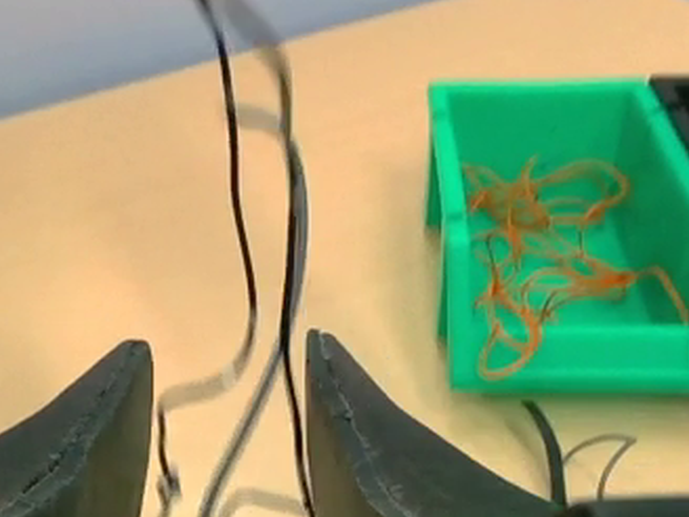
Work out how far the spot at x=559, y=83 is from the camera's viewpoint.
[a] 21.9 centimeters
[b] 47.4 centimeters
[b] 47.4 centimeters
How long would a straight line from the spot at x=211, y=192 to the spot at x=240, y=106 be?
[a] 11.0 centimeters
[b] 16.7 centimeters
[a] 11.0 centimeters
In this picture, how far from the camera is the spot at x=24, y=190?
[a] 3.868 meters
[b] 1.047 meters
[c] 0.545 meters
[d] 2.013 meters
[c] 0.545 meters
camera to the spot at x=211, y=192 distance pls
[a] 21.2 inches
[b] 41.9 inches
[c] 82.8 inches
[a] 21.2 inches
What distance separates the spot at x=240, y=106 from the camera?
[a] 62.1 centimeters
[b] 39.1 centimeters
[a] 62.1 centimeters
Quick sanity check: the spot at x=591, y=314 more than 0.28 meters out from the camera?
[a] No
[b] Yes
[b] Yes
